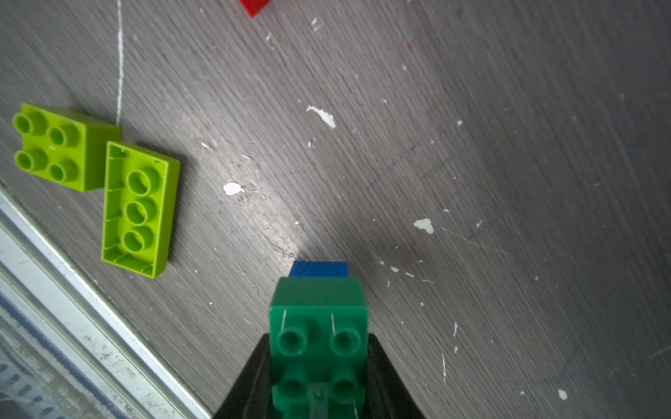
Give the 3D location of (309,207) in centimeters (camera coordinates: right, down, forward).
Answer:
(-0.7, -0.2, 12.8)

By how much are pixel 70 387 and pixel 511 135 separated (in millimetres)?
326

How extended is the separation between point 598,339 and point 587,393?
3.6cm

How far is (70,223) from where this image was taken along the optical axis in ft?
0.472

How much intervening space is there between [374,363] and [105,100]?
0.562ft

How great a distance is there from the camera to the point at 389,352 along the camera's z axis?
0.482 feet

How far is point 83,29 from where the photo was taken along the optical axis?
115 mm

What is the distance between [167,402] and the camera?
6.83 inches

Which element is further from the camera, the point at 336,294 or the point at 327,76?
the point at 327,76

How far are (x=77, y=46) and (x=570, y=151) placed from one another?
245 mm

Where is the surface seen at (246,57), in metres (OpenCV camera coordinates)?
(-0.036, -0.069, 0.112)

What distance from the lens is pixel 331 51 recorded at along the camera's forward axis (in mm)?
108

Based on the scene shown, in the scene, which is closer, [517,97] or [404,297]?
[517,97]

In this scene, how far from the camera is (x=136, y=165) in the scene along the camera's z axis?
4.83 inches

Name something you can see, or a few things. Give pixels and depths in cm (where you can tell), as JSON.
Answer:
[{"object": "part-built carrot", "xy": [318, 311], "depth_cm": 7.4}, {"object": "blue brick", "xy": [318, 269]}, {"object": "lime oblong brick", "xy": [139, 208], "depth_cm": 13.0}]

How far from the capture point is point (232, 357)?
0.521 ft

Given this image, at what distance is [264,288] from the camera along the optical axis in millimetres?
143

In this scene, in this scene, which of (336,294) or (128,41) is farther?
(128,41)
